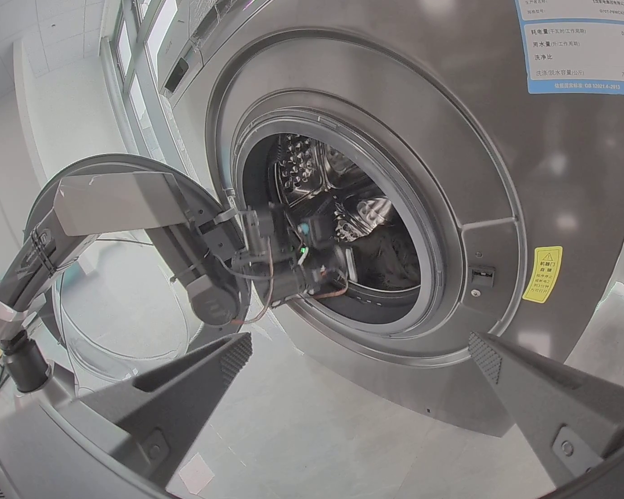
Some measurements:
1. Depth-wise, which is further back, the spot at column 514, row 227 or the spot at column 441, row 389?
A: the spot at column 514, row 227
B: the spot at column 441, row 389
B
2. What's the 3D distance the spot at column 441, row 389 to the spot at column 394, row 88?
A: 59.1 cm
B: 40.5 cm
B
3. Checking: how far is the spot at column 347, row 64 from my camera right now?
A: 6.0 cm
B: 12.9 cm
B
